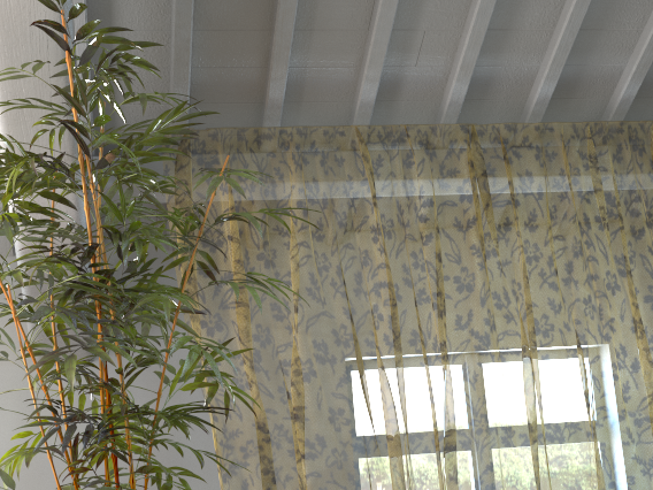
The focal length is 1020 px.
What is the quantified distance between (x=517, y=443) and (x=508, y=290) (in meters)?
1.49

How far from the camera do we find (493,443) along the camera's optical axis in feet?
31.8

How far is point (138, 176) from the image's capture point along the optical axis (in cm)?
303

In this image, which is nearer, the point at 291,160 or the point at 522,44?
the point at 522,44

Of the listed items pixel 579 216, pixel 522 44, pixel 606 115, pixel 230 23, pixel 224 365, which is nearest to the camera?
pixel 230 23

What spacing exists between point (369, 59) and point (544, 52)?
84 cm

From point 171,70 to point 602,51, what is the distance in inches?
78.2

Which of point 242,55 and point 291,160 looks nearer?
point 242,55

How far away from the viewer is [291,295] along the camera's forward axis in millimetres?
10700

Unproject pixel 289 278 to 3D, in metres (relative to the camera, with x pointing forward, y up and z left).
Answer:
(10.78, -0.36, 0.40)

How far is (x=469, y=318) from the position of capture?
32.2 ft

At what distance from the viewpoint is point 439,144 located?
10.6 m

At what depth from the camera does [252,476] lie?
10.1 meters

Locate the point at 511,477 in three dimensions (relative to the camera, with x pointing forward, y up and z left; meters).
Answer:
(9.41, -2.15, -1.70)

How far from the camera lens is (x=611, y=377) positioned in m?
9.60

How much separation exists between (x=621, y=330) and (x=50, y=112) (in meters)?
7.36

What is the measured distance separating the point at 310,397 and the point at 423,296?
1.53 m

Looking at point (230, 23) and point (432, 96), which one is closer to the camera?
point (230, 23)

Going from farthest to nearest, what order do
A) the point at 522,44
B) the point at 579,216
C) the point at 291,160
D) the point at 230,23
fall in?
the point at 291,160 → the point at 579,216 → the point at 522,44 → the point at 230,23

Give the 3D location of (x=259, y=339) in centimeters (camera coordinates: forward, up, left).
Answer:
(1066, -100, 71)

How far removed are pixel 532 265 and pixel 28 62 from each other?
7436mm

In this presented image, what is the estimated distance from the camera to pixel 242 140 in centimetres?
1095

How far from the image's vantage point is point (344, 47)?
4543 millimetres
